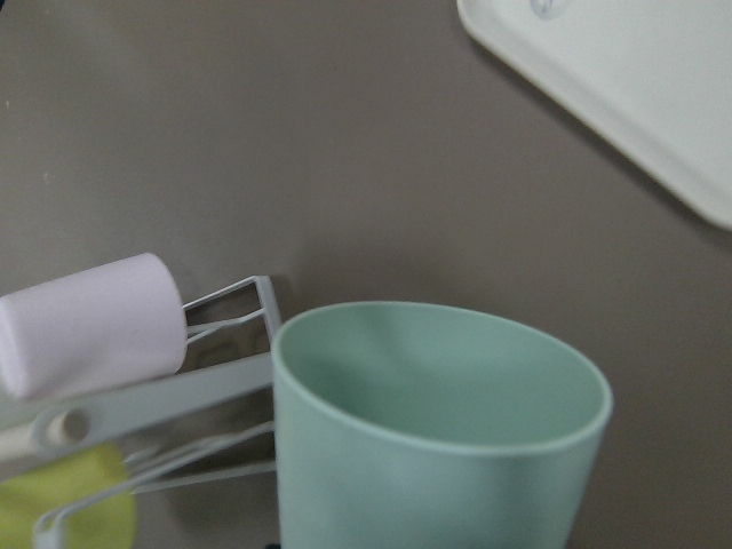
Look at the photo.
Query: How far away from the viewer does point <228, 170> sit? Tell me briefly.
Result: Roughly 16.1 inches from the viewpoint.
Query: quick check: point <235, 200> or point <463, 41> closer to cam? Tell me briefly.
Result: Going with point <463, 41>.
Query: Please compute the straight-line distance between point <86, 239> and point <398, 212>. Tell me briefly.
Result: They're about 12.7 inches apart.
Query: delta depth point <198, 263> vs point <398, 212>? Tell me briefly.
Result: Something like 3.4 inches.
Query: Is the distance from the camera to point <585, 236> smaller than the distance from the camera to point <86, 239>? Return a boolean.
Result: true
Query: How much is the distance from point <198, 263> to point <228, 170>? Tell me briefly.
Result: Just about 3.1 inches.
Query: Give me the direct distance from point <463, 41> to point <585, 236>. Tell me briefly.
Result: Roughly 5.3 inches.
